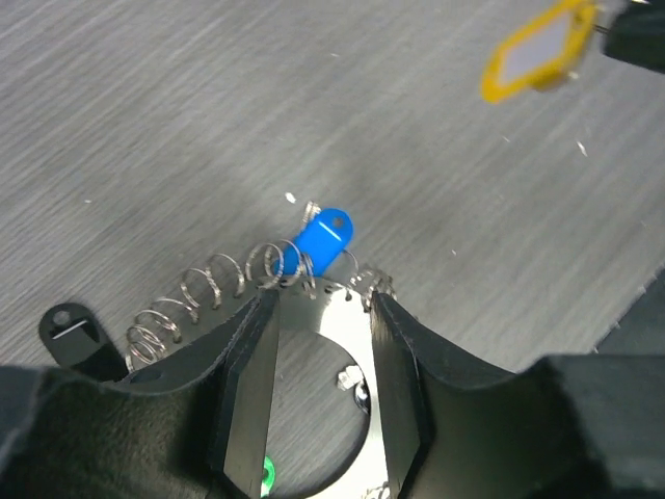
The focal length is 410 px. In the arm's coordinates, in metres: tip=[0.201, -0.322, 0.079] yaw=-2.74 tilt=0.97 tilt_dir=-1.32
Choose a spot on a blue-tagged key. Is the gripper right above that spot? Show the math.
Blue-tagged key: pixel (326, 234)
Where the gripper would land: (300, 297)
Offset right in the image ≈ 0.011 m
Offset up in the image ≈ 0.032 m
Image right, in the arm's axes = (cos(yaw), sin(yaw)) = (cos(-2.74), sin(-2.74)) = (-0.920, -0.391)
Image up, in the arm's axes = (-sin(yaw), cos(yaw)) = (0.391, -0.920)
Move = offset right × image right + offset up × image up = 0.011 × (-0.920, -0.391) + 0.032 × (0.391, -0.920) = (0.002, -0.034) m
Goal = tip + move = (0.201, -0.322) + (0.002, -0.034) = (0.203, -0.356) m
Distance to move = √(0.002² + (-0.034)²) = 0.034 m
Lined up (within 0.02 m)? 0.034 ≥ 0.02, so no
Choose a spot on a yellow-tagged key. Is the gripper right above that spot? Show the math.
Yellow-tagged key: pixel (536, 57)
Where the gripper would land: (300, 297)
Offset right in the image ≈ 0.056 m
Offset up in the image ≈ 0.075 m
Image right, in the arm's axes = (cos(yaw), sin(yaw)) = (cos(-2.74), sin(-2.74)) = (-0.920, -0.391)
Image up, in the arm's axes = (-sin(yaw), cos(yaw)) = (0.391, -0.920)
Move = offset right × image right + offset up × image up = 0.056 × (-0.920, -0.391) + 0.075 × (0.391, -0.920) = (-0.022, -0.091) m
Goal = tip + move = (0.201, -0.322) + (-0.022, -0.091) = (0.179, -0.413) m
Distance to move = √((-0.022)² + (-0.091)²) = 0.094 m
Lined up (within 0.02 m)? 0.094 ≥ 0.02, so no
